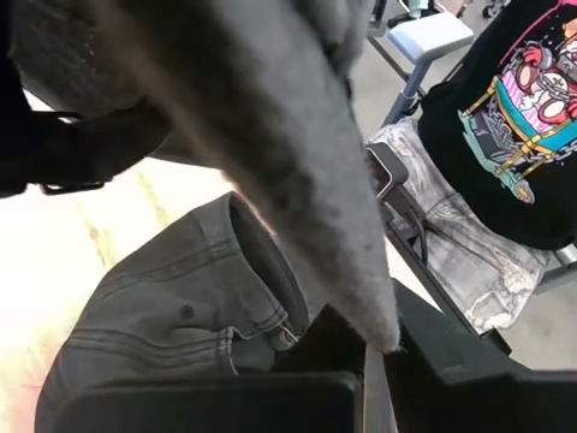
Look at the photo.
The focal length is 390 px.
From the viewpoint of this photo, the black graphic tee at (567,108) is 20.8 inches away.
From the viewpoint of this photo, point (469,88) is 25.6 inches away.
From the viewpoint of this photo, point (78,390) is 8.2 inches away.
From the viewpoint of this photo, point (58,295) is 10.3 inches away.
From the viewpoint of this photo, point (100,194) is 12.3 inches away.
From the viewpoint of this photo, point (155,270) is 10.3 inches away.
